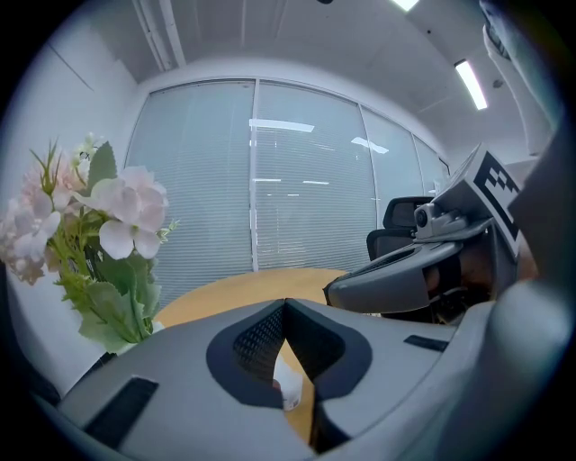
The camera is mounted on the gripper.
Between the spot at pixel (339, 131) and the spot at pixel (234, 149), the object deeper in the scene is the spot at pixel (339, 131).
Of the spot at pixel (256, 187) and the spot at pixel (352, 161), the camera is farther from the spot at pixel (352, 161).
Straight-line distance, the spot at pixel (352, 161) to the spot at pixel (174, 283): 171 cm.
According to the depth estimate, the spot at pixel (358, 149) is 107 cm from the camera.
